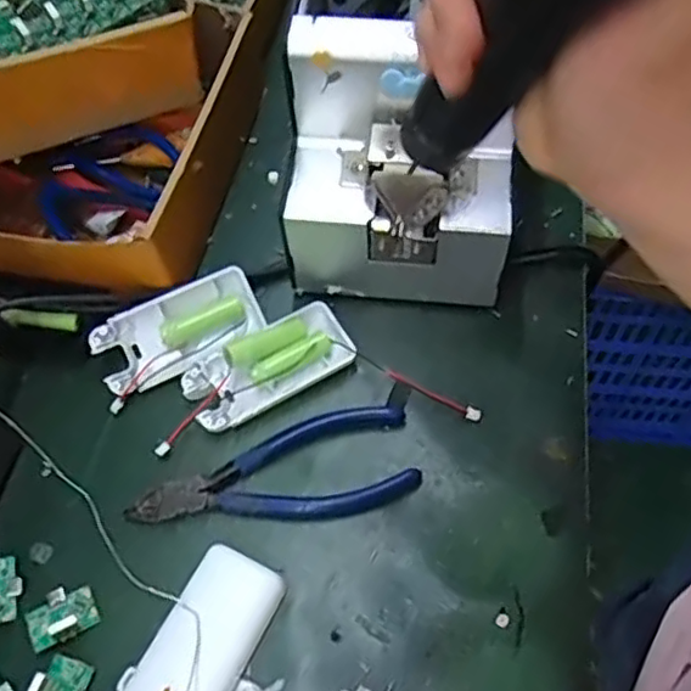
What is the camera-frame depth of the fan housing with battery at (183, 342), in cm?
42.7
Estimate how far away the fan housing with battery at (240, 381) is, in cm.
41.7
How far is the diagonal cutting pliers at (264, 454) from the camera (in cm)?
38.8
